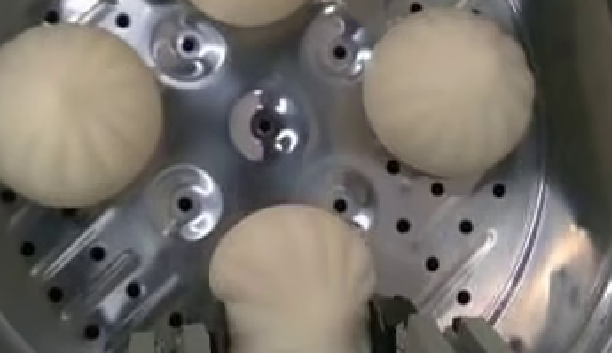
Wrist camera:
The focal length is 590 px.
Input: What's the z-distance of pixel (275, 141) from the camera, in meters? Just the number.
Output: 0.259
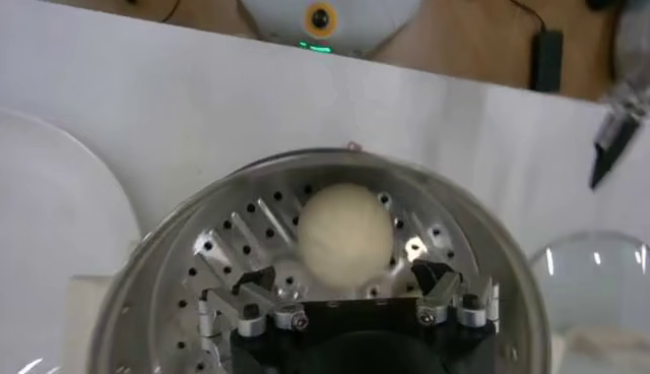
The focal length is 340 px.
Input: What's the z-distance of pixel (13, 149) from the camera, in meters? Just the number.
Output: 0.364
